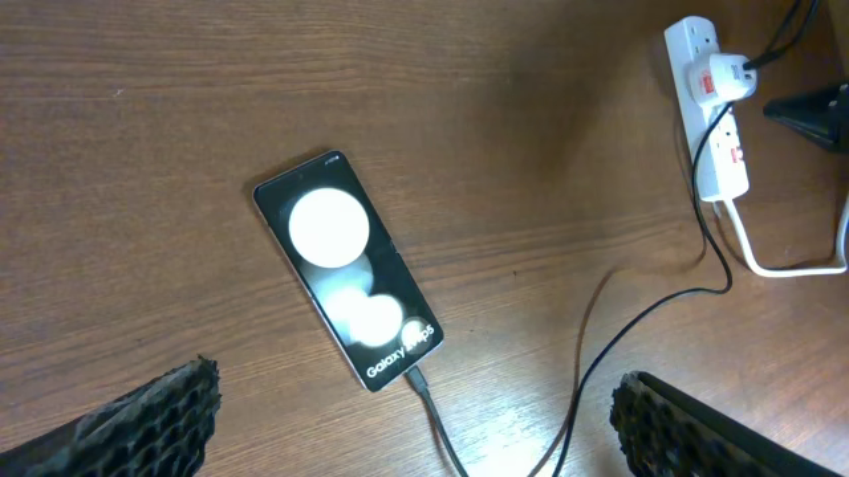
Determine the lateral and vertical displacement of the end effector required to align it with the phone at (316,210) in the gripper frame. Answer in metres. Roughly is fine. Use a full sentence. Aligning the claw with the phone at (316,210) in the gripper's own frame takes 0.08 m to the left and 0.04 m down.
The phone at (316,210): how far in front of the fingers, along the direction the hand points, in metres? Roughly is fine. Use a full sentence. To be level with the phone, the gripper must still advance 0.21 m.
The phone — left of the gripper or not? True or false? true
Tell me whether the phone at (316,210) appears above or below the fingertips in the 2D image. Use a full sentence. In the 2D image, the phone at (316,210) is above the fingertips.
